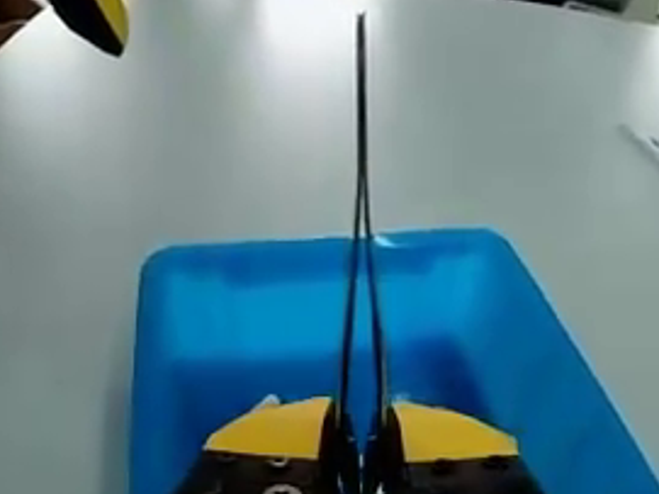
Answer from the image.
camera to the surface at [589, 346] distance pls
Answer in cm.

20.1 centimetres

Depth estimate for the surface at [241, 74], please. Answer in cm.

39.0 centimetres

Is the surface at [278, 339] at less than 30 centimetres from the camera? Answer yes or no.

Yes

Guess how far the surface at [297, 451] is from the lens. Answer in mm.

88 millimetres

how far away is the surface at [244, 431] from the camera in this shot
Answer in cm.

9.4 centimetres

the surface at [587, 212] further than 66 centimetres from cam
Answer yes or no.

No

